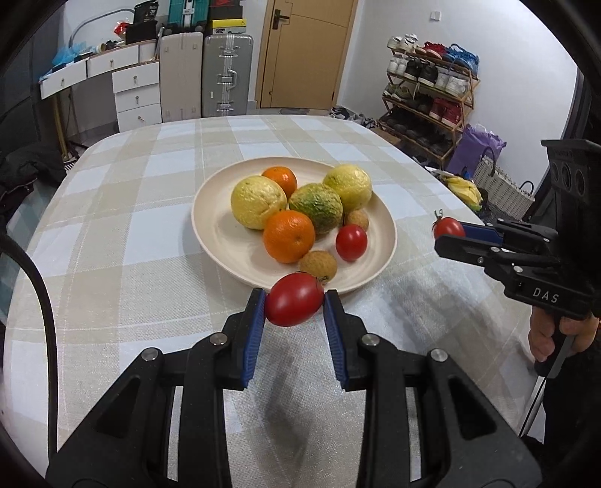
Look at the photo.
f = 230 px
The estimated distance from the oblong red tomato located at <294, 303> to the cream plate located at <222, 240> is 11.1 cm.
Of the spot at <331, 149> and the spot at <318, 175>, the one sitting further away is the spot at <331, 149>.
Relative to the camera, the oblong red tomato located at <294, 303> sits at a depth of 10.9 cm.
